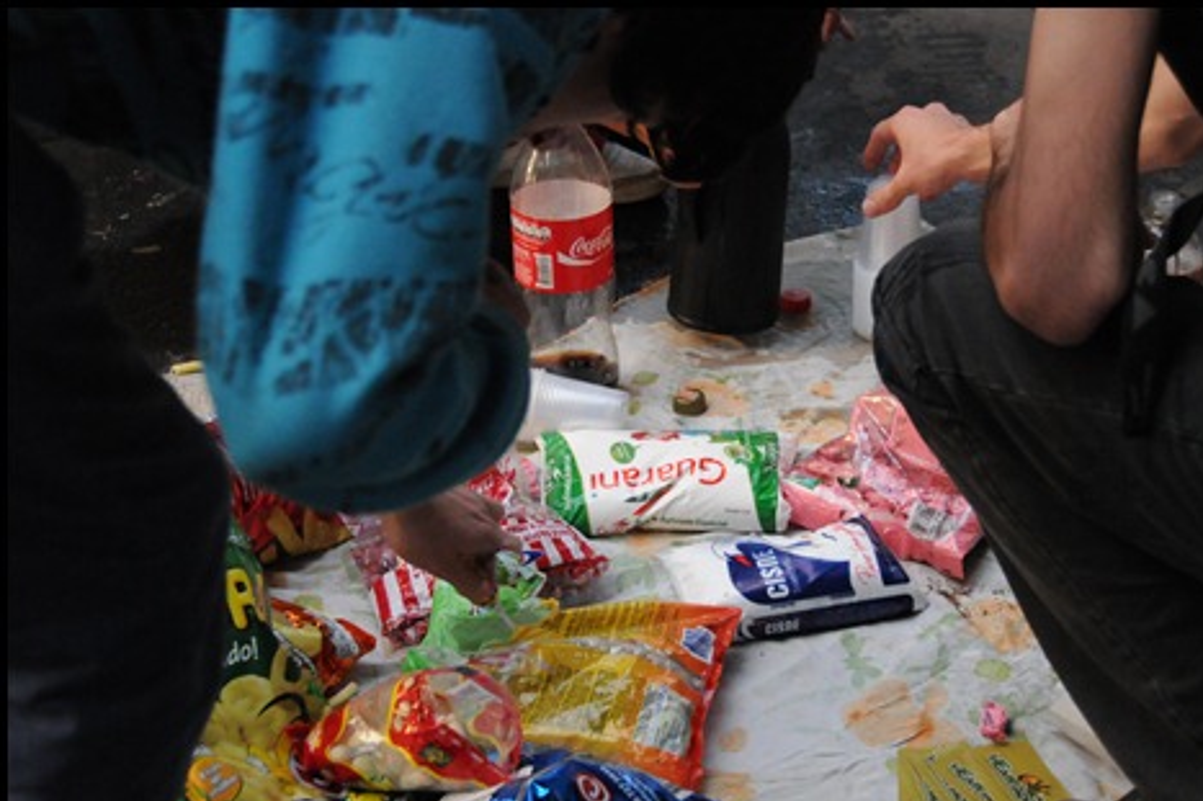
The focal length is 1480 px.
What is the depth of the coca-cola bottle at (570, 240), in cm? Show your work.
Endpoints: (560, 127), (569, 377)
Physical size ≈ 34.6 cm
Size in the image = √((569 - 560)² + (377 - 127)²) = 250 px
Distance from the camera = focal length · physical size / size in the image = 1480 · 34.6 / 250 = 204.8 cm
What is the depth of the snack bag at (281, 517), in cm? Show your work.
Endpoints: (231, 490), (350, 538)
Physical size ≈ 14.5 cm
Size in the image = √((350 - 231)² + (538 - 490)²) = 128 px
Distance from the camera = focal length · physical size / size in the image = 1480 · 14.5 / 128 = 167.7 cm
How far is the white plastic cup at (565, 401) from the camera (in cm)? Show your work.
Endpoints: (528, 405), (629, 405)
Physical size ≈ 13.0 cm
Size in the image = 629 - 528 = 101 px
Distance from the camera = focal length · physical size / size in the image = 1480 · 13.0 / 101 = 190.5 cm
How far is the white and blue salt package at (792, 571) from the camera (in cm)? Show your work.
Endpoints: (675, 595), (901, 563)
Physical size ≈ 24.7 cm
Size in the image = √((901 - 675)² + (595 - 563)²) = 228 px
Distance from the camera = focal length · physical size / size in the image = 1480 · 24.7 / 228 = 160.3 cm
